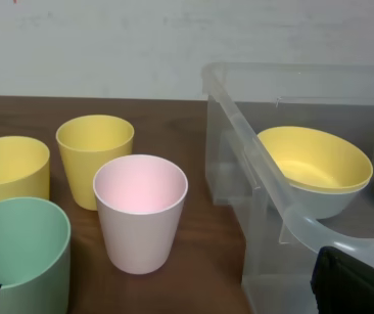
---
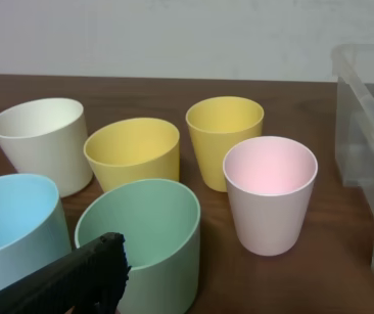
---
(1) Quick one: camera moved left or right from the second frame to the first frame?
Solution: right
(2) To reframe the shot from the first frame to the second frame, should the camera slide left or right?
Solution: left
